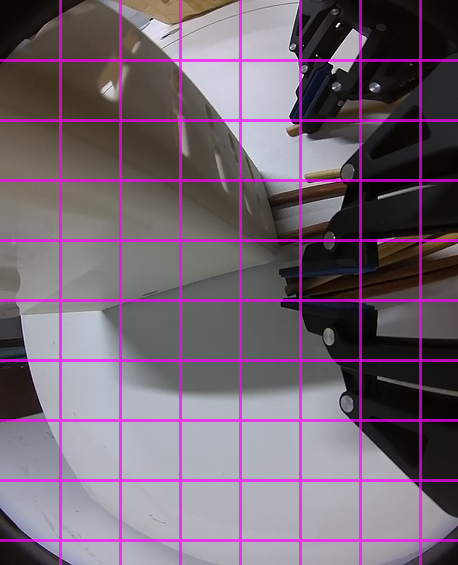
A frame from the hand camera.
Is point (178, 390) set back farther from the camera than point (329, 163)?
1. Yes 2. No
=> 1.
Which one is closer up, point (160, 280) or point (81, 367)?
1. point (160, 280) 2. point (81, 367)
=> 1.
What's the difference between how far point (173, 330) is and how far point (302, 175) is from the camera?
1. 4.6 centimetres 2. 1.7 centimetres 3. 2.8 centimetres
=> 3.
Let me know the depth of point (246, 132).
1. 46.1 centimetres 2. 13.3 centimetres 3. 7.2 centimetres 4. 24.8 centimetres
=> 2.
